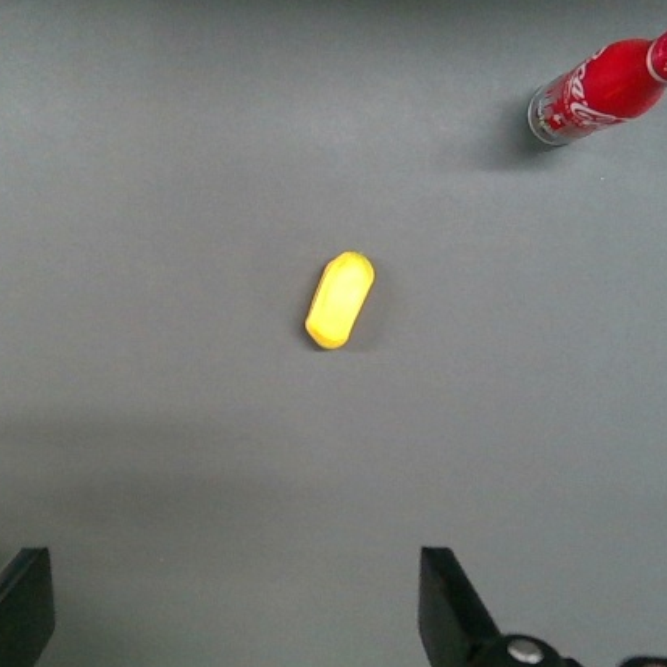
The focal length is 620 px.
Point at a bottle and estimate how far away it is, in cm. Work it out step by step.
Location: (624, 79)
Endpoints: (602, 48), (643, 113)
Size in pixels = √((643 - 602)² + (113 - 48)²) = 77 px
Real size ≈ 5.0 cm
Depth = focal length × real size / size in pixels = 620 × 5.0 / 77 = 40.3 cm
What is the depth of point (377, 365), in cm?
56.0
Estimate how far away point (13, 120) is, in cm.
53.7
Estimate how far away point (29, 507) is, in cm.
59.5
